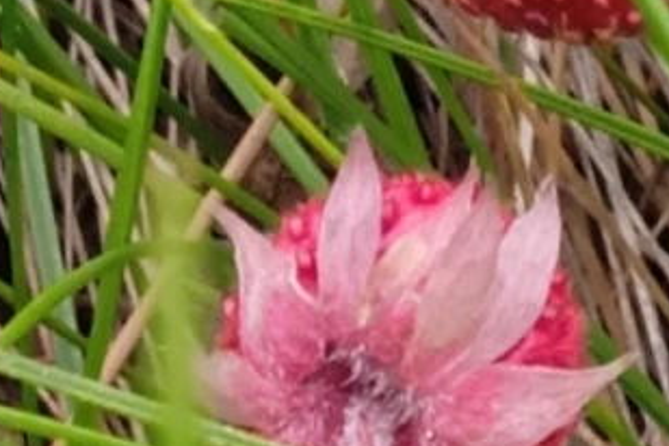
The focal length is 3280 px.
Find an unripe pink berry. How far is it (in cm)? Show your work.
Pixel: (405, 328)
Endpoints: (232, 297), (613, 371)
Span in pixels = √((613 − 232)² + (371 − 297)²) = 388 px
Real span ≈ 1.3 cm
Depth = focal length × real span ÷ span in pixels = 3280 × 1.3 ÷ 388 = 11.0 cm
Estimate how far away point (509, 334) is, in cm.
11.1
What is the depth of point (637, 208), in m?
0.171
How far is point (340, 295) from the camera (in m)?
0.110
